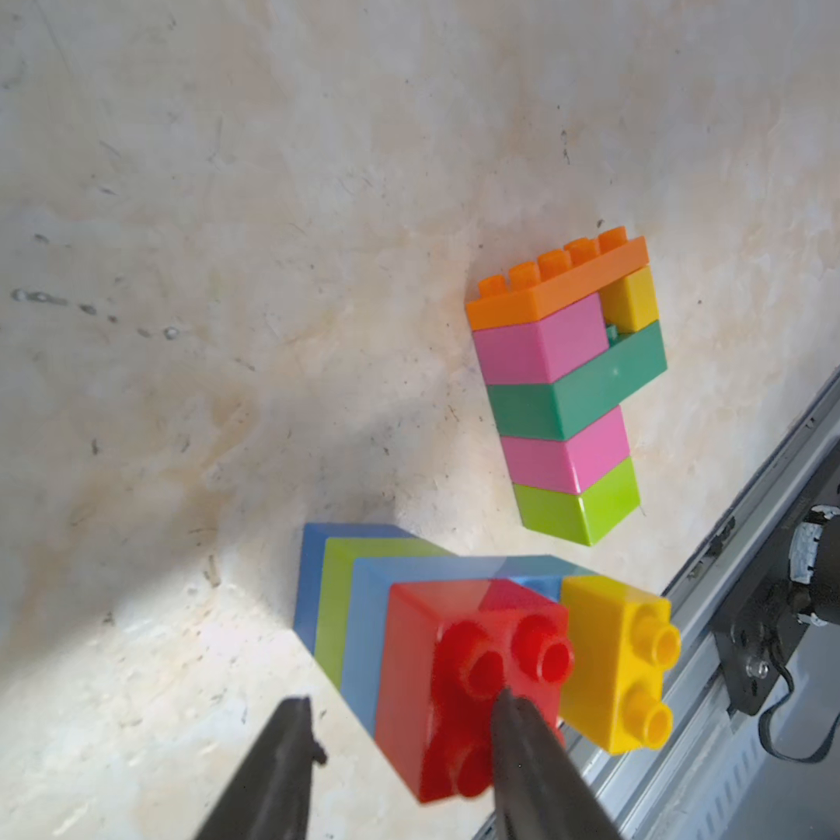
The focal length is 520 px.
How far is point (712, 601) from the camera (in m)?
0.281
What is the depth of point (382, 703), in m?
0.097
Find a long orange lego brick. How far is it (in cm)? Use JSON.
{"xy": [584, 266], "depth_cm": 16.4}
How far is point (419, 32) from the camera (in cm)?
16.3
